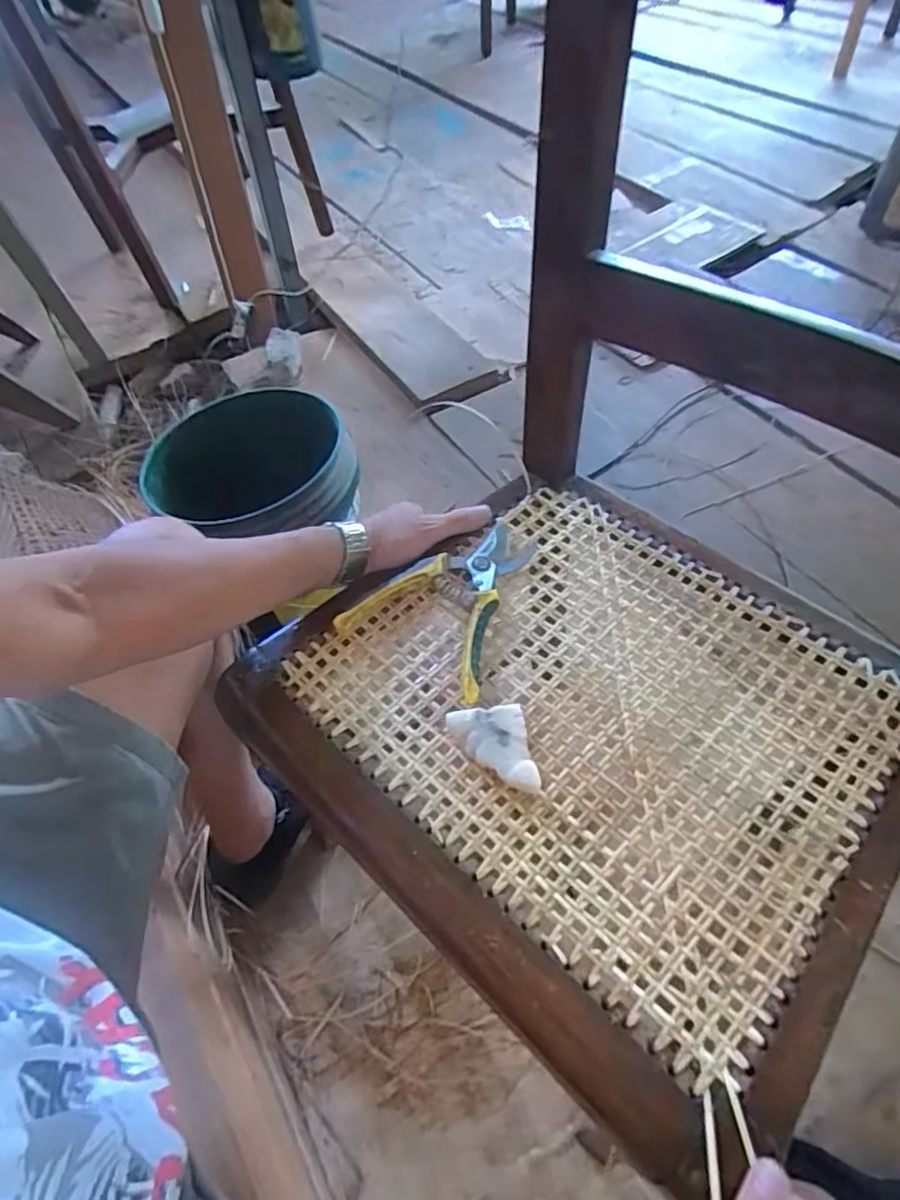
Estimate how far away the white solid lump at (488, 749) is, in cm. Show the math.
Edges: (446, 715), (539, 793)
Real size parallel to the image plane ~ 9.1 cm
Size in pixels = sqrt((539 - 446)**2 + (793 - 715)**2) = 121 px
Focal length ~ 650 px
Depth = focal length * real size / size in pixels = 650 * 9.1 / 121 = 48.9 cm
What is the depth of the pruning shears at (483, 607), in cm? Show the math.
Edges: (534, 547), (460, 682)
Real size parallel to the image plane ~ 13.5 cm
Size in pixels = sqrt((534 - 460)**2 + (682 - 547)**2) = 154 px
Depth = focal length * real size / size in pixels = 650 * 13.5 / 154 = 57.0 cm
